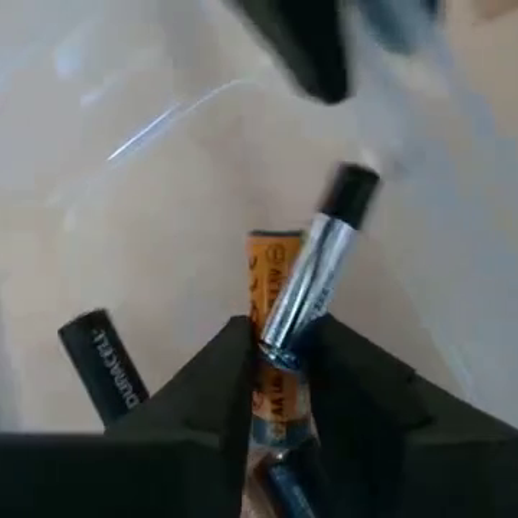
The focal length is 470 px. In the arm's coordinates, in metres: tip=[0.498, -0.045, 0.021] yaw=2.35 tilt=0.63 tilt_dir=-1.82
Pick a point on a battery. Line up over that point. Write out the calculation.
Battery: pixel (307, 294)
Spot straight below the gripper: (285, 338)
Error right in the picture ≈ 0.010 m
Error up in the picture ≈ 0.009 m
Picture right, in the arm's axes = (cos(yaw), sin(yaw)) = (cos(2.35), sin(2.35)) = (-0.703, 0.711)
Picture up, in the arm's axes = (-sin(yaw), cos(yaw)) = (-0.711, -0.703)
Move = error right × picture right + error up × picture up = 0.010 × (-0.703, 0.711) + 0.009 × (-0.711, -0.703) = (-0.013, 0.001) m
Target = tip + move = (0.498, -0.045) + (-0.013, 0.001) = (0.485, -0.044) m
Length of the move = √((-0.013)² + 0.001²) = 0.013 m
Lined up before moving (within 0.02 m)? 0.013 < 0.02, so yes
